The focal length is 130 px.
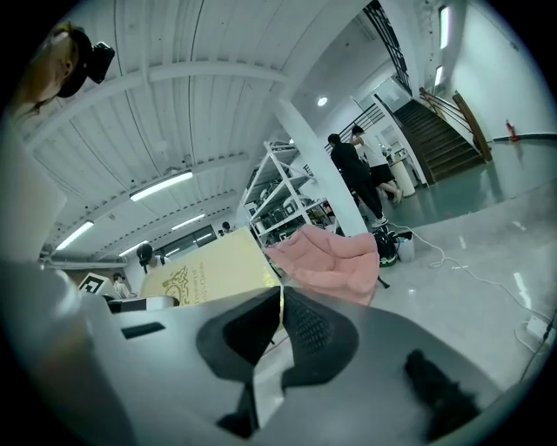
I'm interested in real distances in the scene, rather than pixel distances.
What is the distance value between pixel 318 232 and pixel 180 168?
286.2cm

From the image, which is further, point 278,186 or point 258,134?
point 258,134

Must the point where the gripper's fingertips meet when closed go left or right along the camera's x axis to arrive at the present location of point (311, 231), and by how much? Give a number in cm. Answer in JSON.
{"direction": "right", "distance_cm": 32.5}

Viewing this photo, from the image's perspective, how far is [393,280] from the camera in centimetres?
102.9

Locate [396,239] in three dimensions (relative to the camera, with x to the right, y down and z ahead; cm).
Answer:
(128.1, 19.8, 118.0)

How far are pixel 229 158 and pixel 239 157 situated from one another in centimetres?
26.0

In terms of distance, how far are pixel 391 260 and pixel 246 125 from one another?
3.11 m

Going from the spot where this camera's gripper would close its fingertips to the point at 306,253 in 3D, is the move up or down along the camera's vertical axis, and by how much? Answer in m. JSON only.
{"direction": "down", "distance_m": 0.246}

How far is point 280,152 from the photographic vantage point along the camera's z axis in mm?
1707

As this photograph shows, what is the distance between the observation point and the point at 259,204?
2752 millimetres

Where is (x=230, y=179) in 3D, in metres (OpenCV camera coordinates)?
(-1.608, -1.334, 3.884)

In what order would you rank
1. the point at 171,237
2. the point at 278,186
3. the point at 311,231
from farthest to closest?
the point at 171,237
the point at 278,186
the point at 311,231

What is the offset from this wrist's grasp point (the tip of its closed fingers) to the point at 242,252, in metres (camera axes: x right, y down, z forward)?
(-0.056, -0.004, 0.099)

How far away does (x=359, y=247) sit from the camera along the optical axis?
3.271 ft

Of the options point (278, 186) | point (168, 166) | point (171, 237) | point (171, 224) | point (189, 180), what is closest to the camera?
point (278, 186)

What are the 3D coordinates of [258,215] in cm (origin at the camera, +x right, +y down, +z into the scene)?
(-51.6, -15.2, 300.8)

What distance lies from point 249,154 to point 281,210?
1774 millimetres

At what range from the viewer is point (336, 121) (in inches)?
229.76

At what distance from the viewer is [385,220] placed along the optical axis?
1799 mm

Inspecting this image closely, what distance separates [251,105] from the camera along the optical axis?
5.723ft

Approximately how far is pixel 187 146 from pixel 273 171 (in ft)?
5.30

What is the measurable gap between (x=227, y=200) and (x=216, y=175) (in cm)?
159.6

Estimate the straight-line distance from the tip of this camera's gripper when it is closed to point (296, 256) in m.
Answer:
1.11

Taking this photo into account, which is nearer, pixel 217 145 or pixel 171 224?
pixel 217 145

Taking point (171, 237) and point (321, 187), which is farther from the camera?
point (171, 237)

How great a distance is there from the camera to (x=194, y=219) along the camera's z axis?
4.12m

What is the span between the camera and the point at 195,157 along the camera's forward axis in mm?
2183
